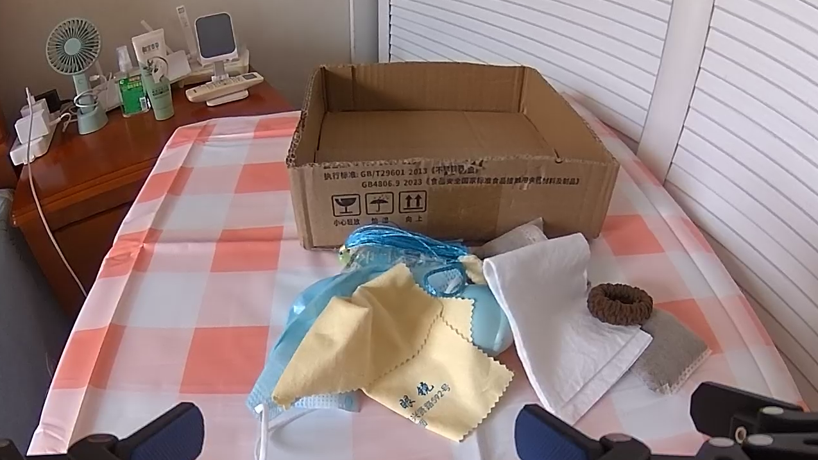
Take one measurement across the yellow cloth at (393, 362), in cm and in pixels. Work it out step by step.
Real span ≈ 11.2 cm
Edge pixels: (315, 320), (488, 413)
Span in the image = √((488 − 315)² + (413 − 320)²) = 196 px
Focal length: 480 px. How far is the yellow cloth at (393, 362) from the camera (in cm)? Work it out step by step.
Distance = focal length × real span / span in the image = 480 × 11.2 / 196 = 27.4 cm
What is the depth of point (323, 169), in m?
0.32
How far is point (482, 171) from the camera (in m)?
0.32
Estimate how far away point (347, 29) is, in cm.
101.7
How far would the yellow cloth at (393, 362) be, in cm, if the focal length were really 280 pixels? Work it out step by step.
Distance = focal length × real span / span in the image = 280 × 11.2 / 196 = 16.0 cm
